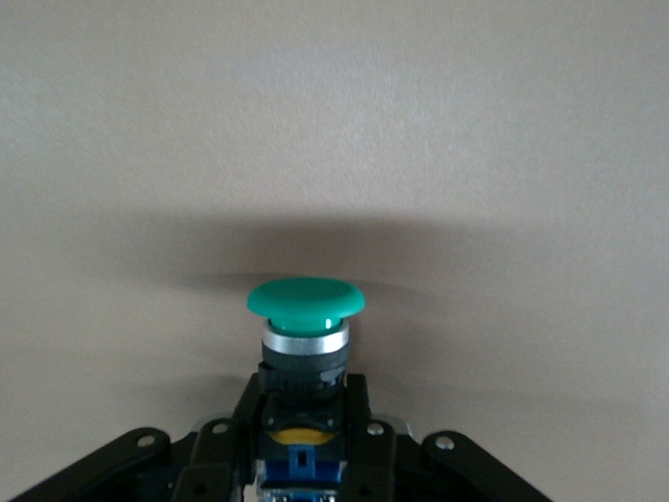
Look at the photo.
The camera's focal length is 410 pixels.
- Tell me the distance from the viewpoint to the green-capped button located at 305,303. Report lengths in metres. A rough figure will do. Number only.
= 0.14
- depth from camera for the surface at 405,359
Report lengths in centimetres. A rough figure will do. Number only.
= 16
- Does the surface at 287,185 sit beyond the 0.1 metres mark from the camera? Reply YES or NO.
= YES
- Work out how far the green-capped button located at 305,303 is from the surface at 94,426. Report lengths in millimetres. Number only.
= 117
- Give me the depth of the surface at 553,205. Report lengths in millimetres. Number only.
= 151
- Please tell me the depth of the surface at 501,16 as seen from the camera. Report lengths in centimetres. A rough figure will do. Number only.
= 14
